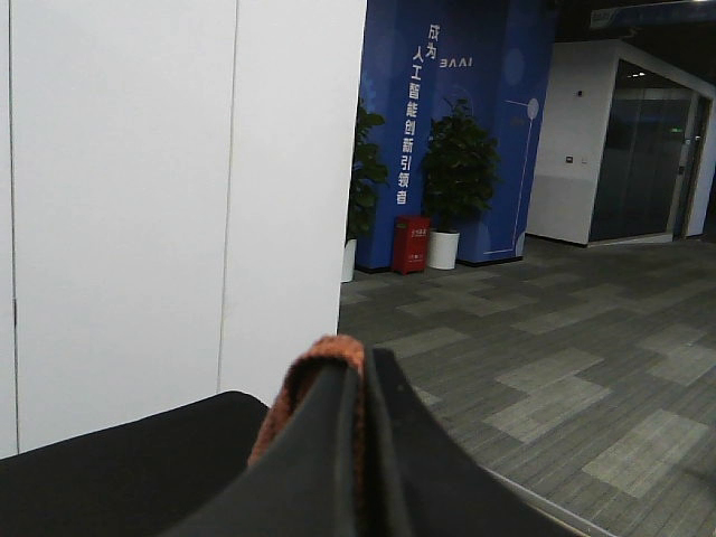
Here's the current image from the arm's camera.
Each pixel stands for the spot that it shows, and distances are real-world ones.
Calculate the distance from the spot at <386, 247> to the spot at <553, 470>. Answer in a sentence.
The straight-line distance between the spot at <386, 247> and the spot at <553, 470> is 3.25m.
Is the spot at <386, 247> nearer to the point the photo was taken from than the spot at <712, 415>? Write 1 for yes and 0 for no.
0
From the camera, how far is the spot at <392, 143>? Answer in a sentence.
From where the picture was taken, the spot at <392, 143> is about 5.19m away.
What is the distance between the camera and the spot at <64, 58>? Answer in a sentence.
The photo places the spot at <64, 58> at a depth of 0.91m.
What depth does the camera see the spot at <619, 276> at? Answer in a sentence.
The camera sees the spot at <619, 276> at a depth of 6.07m.
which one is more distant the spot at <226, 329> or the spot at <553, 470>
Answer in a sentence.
When the spot at <226, 329> and the spot at <553, 470> are compared by camera distance, the farther is the spot at <553, 470>.
